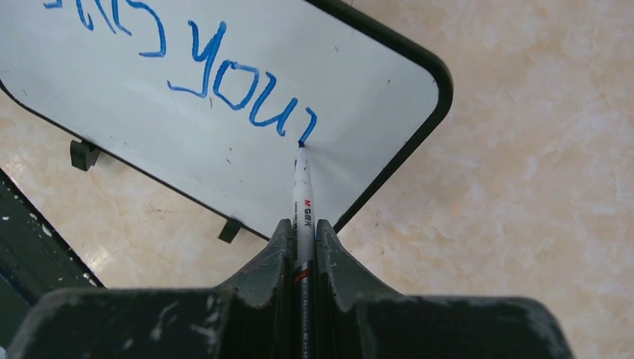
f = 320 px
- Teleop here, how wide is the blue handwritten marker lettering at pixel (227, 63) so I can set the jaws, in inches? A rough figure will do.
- ~1 in.
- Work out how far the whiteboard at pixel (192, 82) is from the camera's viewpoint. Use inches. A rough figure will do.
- ~7 in.
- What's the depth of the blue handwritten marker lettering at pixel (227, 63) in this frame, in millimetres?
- ~162 mm.
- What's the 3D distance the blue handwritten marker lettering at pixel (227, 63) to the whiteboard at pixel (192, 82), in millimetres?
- ~32 mm.
